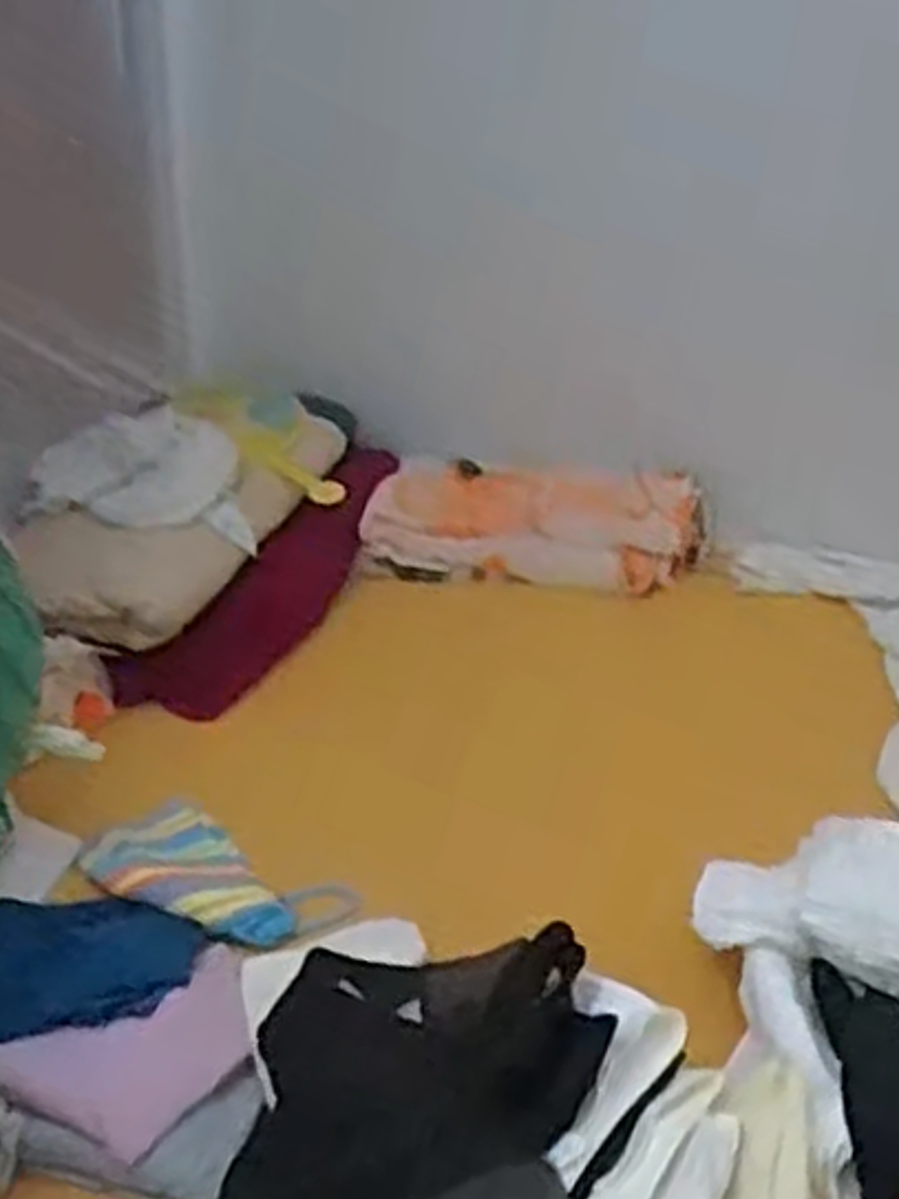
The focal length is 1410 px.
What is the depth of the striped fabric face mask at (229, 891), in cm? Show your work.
Endpoints: (106, 832), (337, 926)
Physical span: about 23.6 cm
Span in pixels = sqrt((337 - 106)^2 + (926 - 832)^2) = 249 px
Depth = focal length * physical span / span in pixels = 1410 * 23.6 / 249 = 133.6 cm
